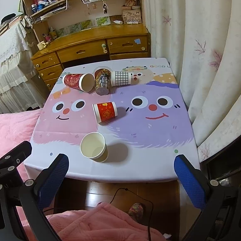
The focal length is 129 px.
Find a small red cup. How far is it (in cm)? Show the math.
Location: (105, 112)
Edge pixels: (94, 114), (116, 108)
Span in pixels = sqrt((116 - 94)^2 + (114 - 108)^2) = 23 px
Physical span ≈ 8.4 cm
Depth = focal length * physical span / span in pixels = 129 * 8.4 / 23 = 47.1 cm
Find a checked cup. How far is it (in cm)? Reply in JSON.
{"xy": [121, 78], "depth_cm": 57.8}
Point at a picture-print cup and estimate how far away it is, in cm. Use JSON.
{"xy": [102, 80], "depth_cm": 56.3}
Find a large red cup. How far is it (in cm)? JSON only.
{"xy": [79, 81], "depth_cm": 57.0}
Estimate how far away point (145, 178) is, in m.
0.366
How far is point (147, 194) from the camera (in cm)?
93.9
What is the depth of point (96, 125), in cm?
50.3
